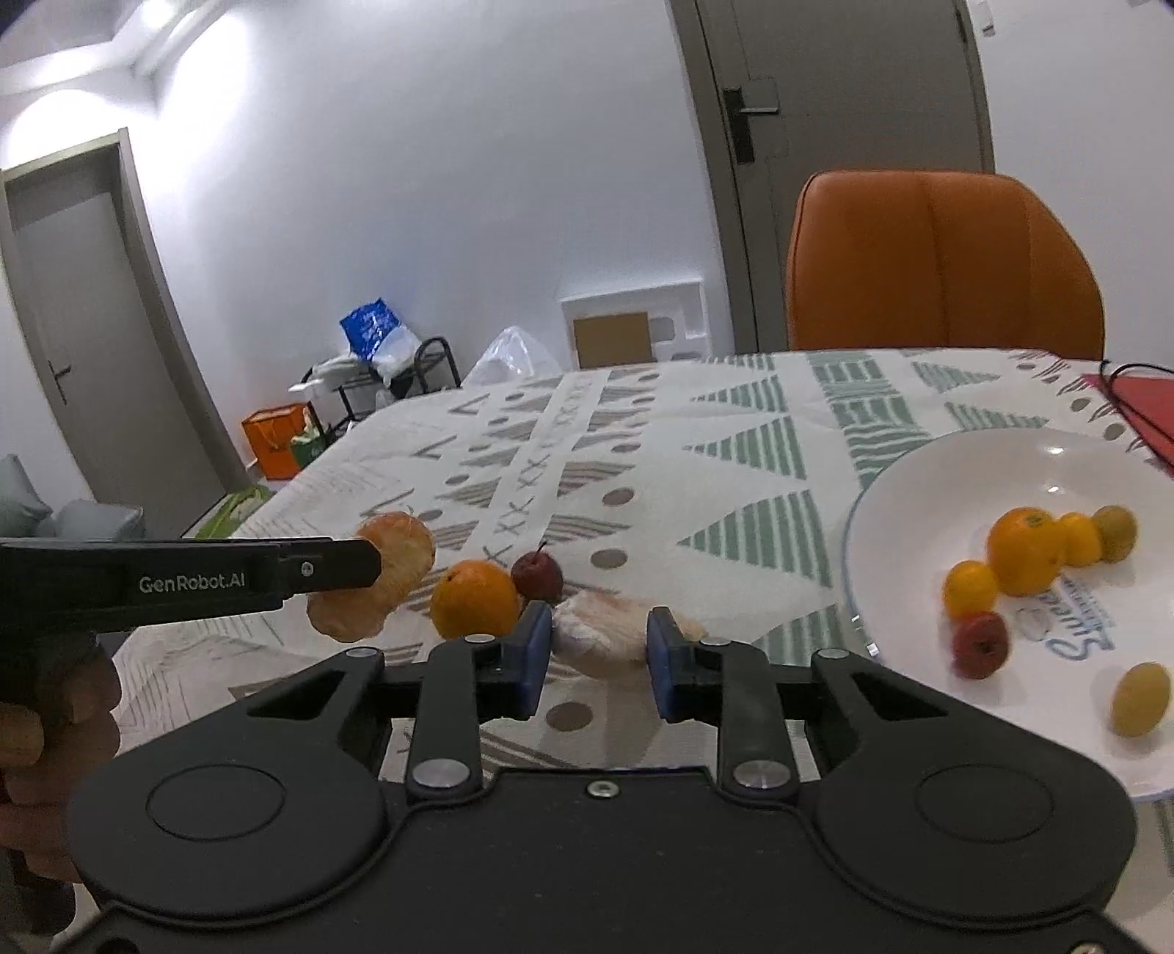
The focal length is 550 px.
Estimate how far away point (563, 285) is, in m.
1.68
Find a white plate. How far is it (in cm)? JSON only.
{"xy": [927, 514], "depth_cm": 21.8}
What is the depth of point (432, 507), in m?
0.35
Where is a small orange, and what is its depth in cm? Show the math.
Position in the image: (475, 597)
Edge pixels: (431, 601), (518, 596)
Size in the image = √((518 − 431)² + (601 − 596)²) = 87 px
Physical size ≈ 3.9 cm
Depth = focal length × physical size ÷ size in the image = 550 × 3.9 ÷ 87 = 24.7 cm
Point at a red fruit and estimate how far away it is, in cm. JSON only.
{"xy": [980, 637], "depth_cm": 15.3}
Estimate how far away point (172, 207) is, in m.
1.74
